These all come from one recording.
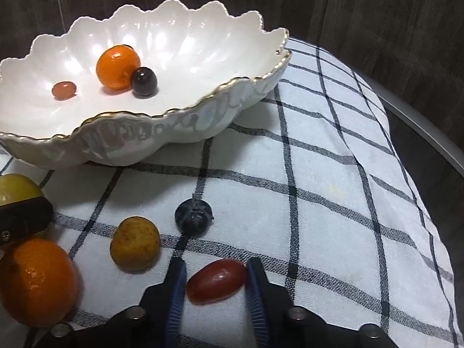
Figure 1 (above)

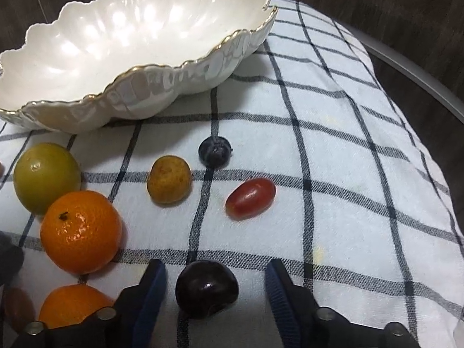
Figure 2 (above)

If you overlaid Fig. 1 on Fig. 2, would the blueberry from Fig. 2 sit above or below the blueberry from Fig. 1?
Above.
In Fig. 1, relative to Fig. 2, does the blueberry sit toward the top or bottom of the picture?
Bottom.
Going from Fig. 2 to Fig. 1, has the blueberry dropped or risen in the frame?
Dropped.
